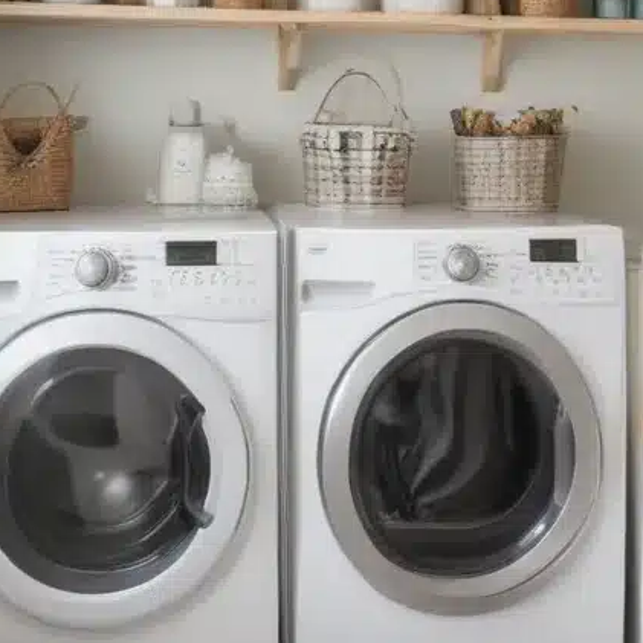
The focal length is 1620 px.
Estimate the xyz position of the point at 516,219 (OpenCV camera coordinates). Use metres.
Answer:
(0.38, -0.20, 3.12)

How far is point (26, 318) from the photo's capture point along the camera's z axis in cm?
283

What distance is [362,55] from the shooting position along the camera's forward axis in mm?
3509

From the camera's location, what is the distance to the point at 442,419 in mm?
2930

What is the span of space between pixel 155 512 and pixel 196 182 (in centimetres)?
73

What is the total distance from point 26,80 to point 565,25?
1.13 meters

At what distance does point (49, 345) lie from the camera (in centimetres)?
280

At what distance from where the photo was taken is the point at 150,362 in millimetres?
2848

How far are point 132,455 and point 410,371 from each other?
1.67ft

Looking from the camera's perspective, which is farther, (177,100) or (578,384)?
(177,100)

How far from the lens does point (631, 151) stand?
141 inches

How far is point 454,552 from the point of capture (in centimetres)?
296

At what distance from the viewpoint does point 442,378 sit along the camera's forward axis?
2924 mm

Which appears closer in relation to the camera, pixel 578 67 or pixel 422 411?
pixel 422 411

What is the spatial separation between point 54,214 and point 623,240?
1.10 m

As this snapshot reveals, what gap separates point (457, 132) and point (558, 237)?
0.48 meters

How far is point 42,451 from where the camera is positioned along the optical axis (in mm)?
2862

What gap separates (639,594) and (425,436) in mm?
511

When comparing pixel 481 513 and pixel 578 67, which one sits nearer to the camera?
pixel 481 513

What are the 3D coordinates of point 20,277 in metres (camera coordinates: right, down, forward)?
(-0.51, -0.08, 2.83)

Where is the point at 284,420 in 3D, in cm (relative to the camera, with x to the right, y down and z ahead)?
(-6, 18, 294)
